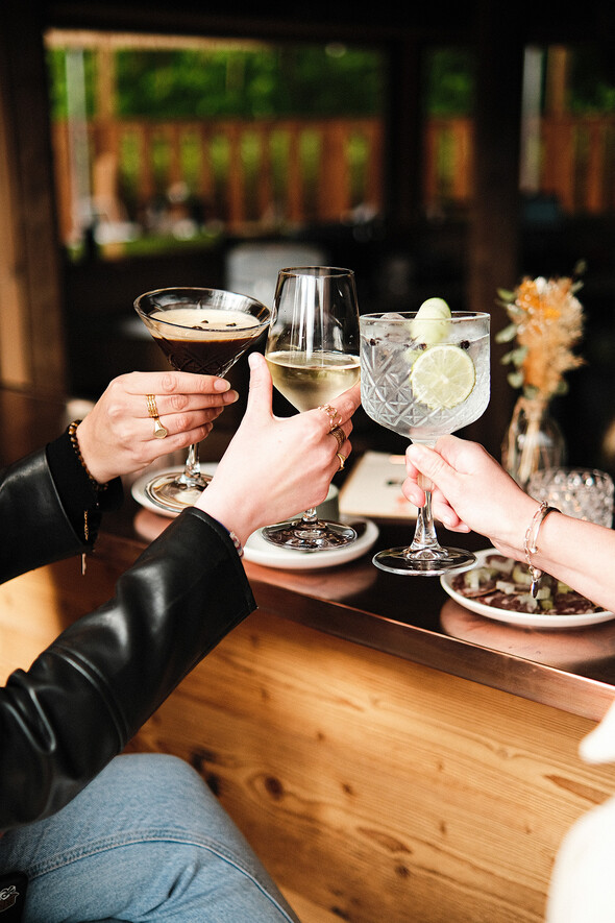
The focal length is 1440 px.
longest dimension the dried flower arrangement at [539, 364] 195 mm
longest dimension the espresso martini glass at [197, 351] 179 mm
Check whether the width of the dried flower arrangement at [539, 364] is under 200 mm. yes
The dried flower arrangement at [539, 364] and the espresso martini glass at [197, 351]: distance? 372 mm
